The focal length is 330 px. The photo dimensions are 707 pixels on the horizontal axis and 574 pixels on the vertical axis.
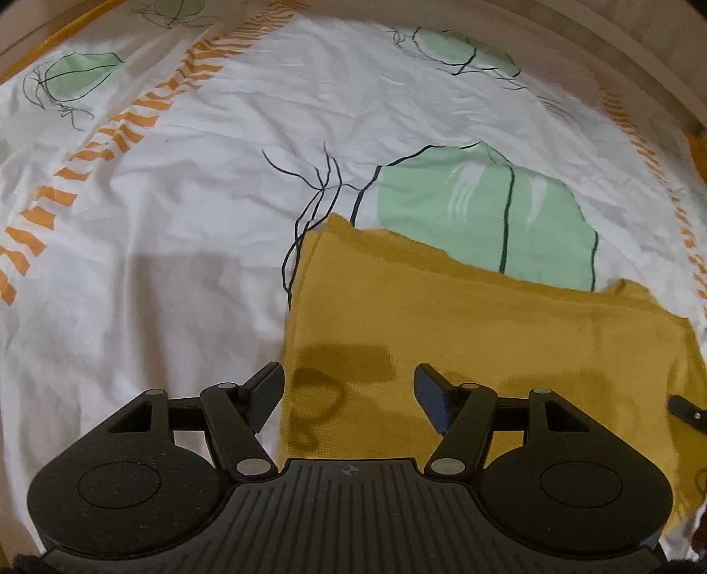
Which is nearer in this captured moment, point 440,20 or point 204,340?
point 204,340

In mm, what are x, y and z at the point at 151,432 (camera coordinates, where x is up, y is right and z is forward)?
(-34, -49, 66)

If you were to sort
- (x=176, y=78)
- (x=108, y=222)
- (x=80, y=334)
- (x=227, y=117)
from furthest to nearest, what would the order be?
(x=176, y=78)
(x=227, y=117)
(x=108, y=222)
(x=80, y=334)

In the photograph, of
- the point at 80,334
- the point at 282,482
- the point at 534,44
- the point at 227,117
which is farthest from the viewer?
the point at 534,44

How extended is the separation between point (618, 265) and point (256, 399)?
325 millimetres

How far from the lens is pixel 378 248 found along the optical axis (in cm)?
21.6

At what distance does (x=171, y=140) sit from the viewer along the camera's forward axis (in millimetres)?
258

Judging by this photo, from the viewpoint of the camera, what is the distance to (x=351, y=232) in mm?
210

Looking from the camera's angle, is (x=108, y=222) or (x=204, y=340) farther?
(x=108, y=222)

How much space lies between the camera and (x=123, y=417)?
2.76 inches

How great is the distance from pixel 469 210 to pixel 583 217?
124 millimetres

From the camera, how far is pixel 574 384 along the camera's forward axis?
7.02 inches

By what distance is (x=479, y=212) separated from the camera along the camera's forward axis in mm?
256

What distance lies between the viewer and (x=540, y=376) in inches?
7.07

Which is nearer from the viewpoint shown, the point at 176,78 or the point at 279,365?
the point at 279,365

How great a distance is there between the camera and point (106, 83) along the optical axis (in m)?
0.297

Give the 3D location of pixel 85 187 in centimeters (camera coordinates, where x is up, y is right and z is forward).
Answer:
(9.6, -23.2, 20.9)

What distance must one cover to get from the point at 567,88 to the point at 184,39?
731 mm

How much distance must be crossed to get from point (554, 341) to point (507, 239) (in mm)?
96

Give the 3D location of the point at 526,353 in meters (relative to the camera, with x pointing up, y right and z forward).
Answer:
(-0.037, 0.114, 0.188)

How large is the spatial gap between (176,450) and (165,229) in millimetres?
189

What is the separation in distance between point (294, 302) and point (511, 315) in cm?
14.2

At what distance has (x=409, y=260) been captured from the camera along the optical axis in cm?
21.9
